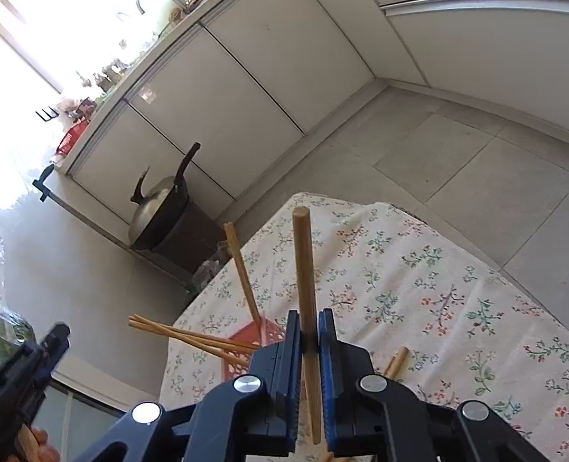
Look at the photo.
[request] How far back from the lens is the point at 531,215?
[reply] 21.8 in or so.
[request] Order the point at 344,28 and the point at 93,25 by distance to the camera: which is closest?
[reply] The point at 344,28.
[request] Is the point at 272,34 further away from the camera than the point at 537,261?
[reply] Yep.
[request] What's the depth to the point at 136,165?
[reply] 48.3 in, roughly.
